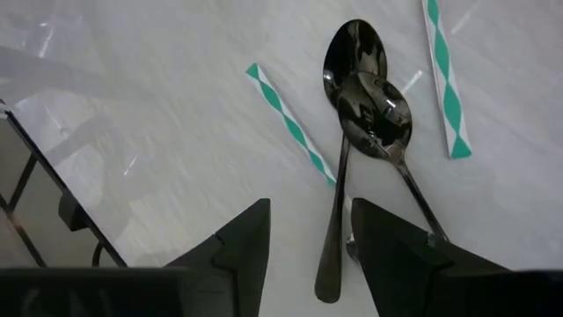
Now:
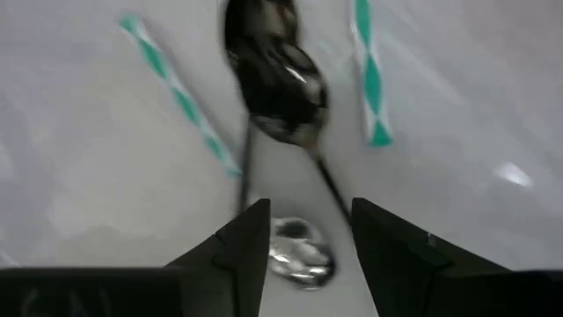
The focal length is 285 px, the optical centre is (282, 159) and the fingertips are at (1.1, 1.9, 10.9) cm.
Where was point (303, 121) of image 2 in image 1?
[390, 140]
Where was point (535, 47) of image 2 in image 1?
out of view
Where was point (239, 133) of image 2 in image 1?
[337, 151]
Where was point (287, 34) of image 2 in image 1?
[379, 72]
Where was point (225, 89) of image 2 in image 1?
[326, 119]
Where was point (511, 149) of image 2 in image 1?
out of view
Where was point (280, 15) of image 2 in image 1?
[375, 59]
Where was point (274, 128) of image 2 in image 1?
[364, 145]
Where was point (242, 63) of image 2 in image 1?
[340, 95]
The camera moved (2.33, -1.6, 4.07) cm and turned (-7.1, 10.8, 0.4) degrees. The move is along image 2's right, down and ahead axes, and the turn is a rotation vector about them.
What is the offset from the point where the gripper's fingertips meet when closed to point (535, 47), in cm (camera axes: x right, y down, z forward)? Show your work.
Same point in image 1: out of view, so can't triangulate
Estimated depth ≈ 11.8 cm
Right of the camera = (x − centre x) × depth / focal length = (535 − 282) × 11.8 / 285 = 10.5 cm
Down from the camera = (y − centre y) × depth / focal length = (47 − 159) × 11.8 / 285 = -4.6 cm
From the fingertips = (right, down, depth) − fingertips = (10.5, -4.6, 11.8) − (1.1, 1.9, 10.9) = (9.4, -6.5, 0.9) cm
Is that point where the fingertips would close? no
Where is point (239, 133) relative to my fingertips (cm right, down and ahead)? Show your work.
Same point in image 1: (337, 151)
Lens distortion: small
Corrected for the turn = (337, 151) rotated by (7.1, -10.8, -0.4) degrees = (283, 116)
Disparity in x = 283 − 239 = 44 px
Pixels from centre = 283 − 282 = 1 px
Depth = (focal length × move right − pixels from centre × move ahead) / disparity = (285 × 2.33 − 1 × 4.07) / 44 = (664.05 − 4.07) / 44 = 659.98 / 44 = 15.0 cm
Right of the camera = (x − centre x) × depth / focal length = (239 − 282) × 15.0 / 285 = -2.3 cm
Down from the camera = (y − centre y) × depth / focal length = (133 − 159) × 15.0 / 285 = -1.4 cm
From the fingertips = (right, down, depth) − fingertips = (-2.3, -1.4, 15.0) − (1.1, 1.9, 10.9) = (-3.4, -3.3, 4.1) cm
Is that point where the fingertips would close? no
